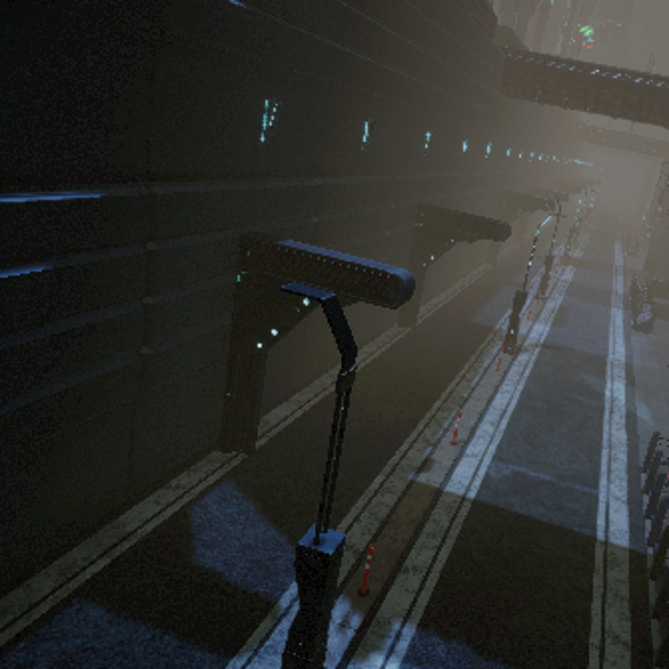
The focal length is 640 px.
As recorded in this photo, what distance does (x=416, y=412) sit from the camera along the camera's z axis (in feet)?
59.6

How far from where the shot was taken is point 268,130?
13.6 metres

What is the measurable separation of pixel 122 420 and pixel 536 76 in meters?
27.4

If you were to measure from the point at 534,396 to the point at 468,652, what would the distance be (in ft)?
38.6

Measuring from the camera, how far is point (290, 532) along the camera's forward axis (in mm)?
12497

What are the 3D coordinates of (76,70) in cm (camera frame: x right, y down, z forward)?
(-329, -350, 923)

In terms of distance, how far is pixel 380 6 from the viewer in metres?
16.5

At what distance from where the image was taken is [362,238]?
2020 cm

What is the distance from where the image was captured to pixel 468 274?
3714cm

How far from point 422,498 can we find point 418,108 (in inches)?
549

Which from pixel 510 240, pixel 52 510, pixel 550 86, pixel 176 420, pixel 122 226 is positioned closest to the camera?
pixel 122 226

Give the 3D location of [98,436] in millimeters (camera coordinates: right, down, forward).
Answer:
(-3807, 1701, 11674)

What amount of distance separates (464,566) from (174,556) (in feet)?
16.9

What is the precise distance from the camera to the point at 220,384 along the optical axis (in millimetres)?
14837

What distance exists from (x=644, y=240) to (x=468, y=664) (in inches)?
2858

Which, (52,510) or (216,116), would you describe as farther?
(216,116)

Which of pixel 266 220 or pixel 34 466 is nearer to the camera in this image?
pixel 34 466

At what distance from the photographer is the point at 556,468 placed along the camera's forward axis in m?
15.9

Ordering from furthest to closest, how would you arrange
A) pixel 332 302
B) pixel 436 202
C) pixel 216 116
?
pixel 436 202 → pixel 216 116 → pixel 332 302

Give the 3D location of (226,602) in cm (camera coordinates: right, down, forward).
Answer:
(-161, 424, 1068)

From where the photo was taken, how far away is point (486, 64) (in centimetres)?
2805

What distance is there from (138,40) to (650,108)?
88.2ft

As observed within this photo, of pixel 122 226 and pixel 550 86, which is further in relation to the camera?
pixel 550 86
